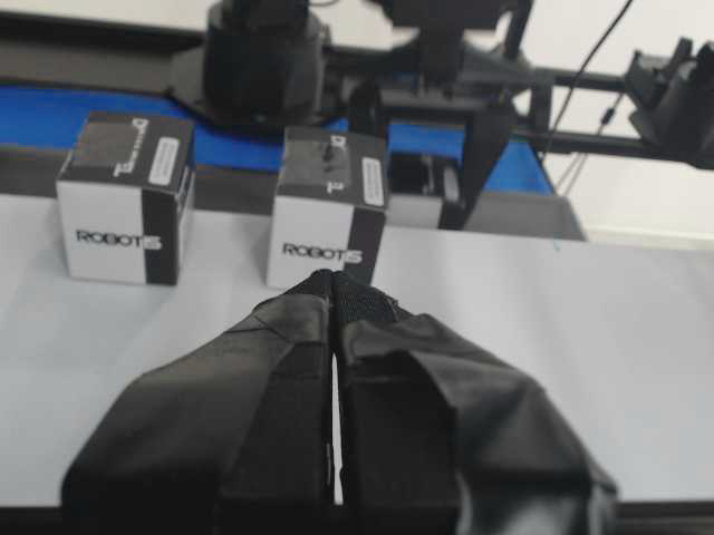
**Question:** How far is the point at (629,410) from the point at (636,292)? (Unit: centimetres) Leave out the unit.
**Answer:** 8.7

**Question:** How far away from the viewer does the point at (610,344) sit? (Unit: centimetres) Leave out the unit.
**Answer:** 34.2

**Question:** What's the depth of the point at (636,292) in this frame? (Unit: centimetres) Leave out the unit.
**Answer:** 37.7

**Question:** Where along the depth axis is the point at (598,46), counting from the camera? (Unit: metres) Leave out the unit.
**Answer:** 0.687

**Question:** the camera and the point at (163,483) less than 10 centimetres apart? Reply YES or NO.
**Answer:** YES.

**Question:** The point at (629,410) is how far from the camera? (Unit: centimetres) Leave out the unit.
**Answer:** 31.1

